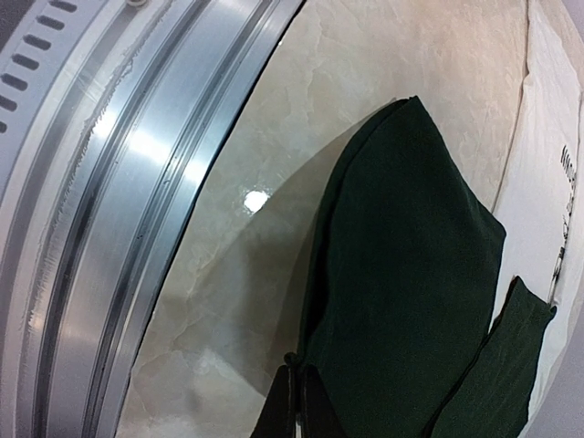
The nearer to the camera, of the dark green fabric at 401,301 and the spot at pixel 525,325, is the dark green fabric at 401,301.
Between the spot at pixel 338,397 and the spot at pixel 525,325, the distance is 0.25 metres.
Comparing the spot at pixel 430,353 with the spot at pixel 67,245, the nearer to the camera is the spot at pixel 67,245.
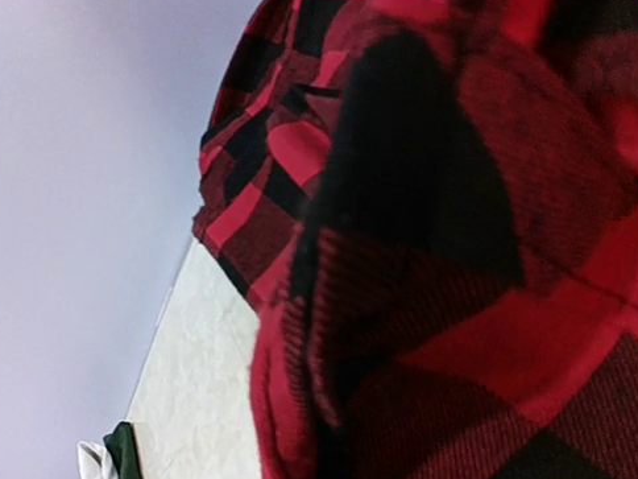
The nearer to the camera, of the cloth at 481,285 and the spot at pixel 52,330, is the cloth at 481,285.
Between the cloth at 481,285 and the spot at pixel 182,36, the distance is 0.28 metres.
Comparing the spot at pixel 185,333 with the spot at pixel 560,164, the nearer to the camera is the spot at pixel 560,164.
